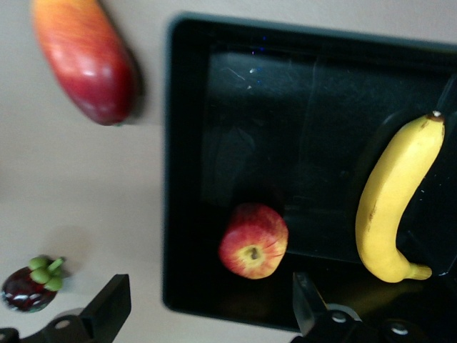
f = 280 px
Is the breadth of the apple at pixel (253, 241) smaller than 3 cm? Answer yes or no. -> No.
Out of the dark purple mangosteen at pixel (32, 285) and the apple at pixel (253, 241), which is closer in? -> apple
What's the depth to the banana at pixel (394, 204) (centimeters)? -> 25.4
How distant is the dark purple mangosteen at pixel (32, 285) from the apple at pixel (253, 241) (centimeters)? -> 29.3
